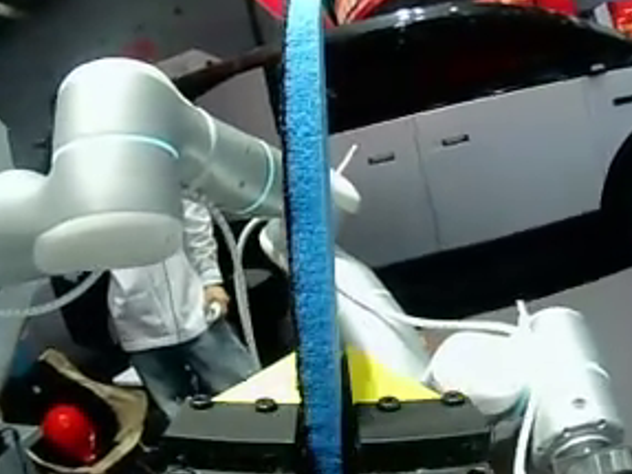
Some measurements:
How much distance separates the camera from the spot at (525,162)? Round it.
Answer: I'd say 237 cm.
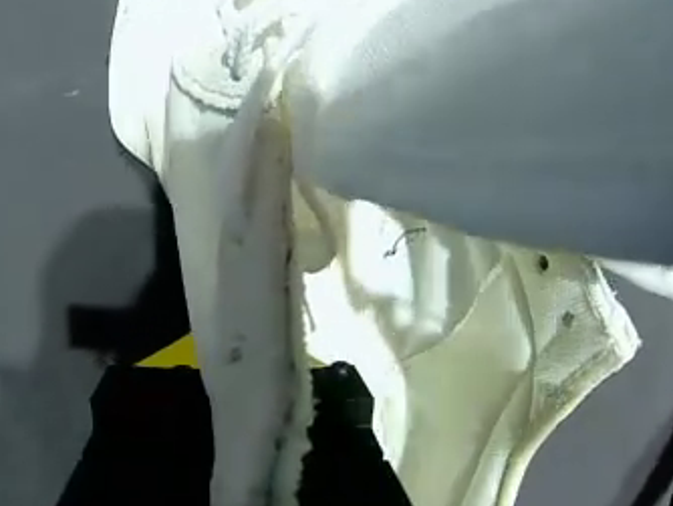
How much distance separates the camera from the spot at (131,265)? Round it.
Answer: I'd say 15 cm.
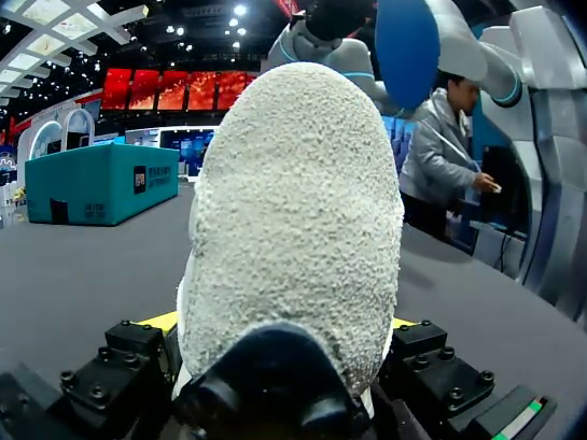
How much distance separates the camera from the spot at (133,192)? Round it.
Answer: I'd say 36 cm.
